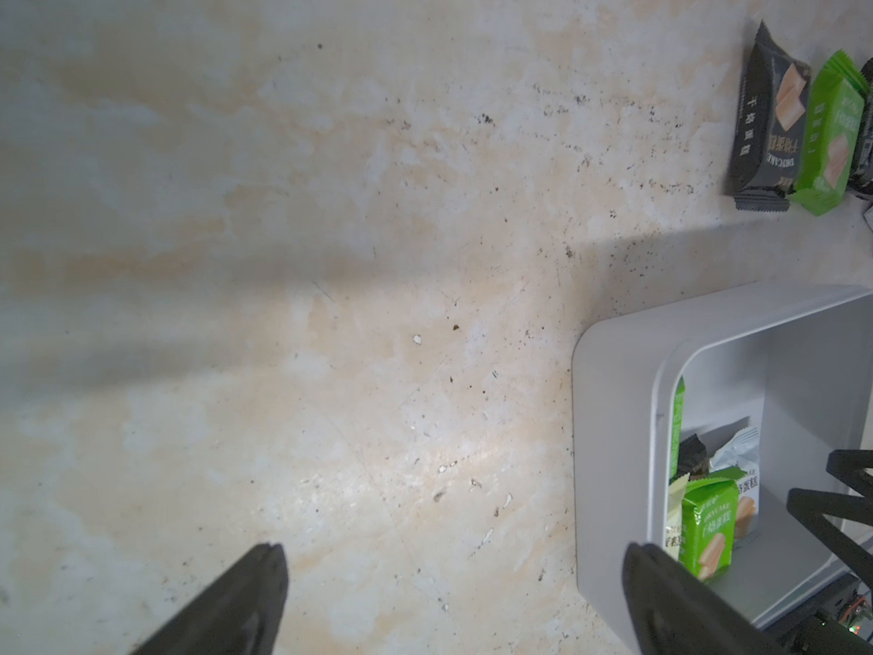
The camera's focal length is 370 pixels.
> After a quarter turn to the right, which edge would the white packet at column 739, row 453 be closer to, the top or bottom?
bottom
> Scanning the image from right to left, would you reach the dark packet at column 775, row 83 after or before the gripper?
before
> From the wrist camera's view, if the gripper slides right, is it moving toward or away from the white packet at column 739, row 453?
toward
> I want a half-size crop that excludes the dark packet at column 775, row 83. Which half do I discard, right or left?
right
